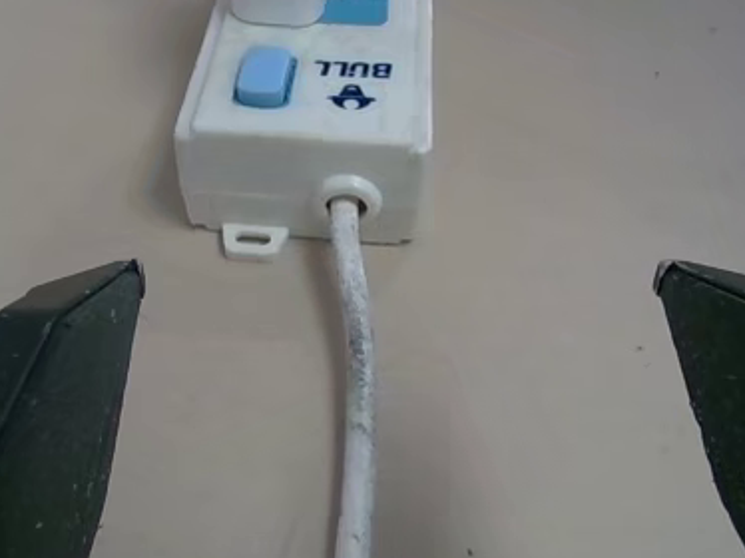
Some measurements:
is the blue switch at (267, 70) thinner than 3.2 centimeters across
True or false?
True
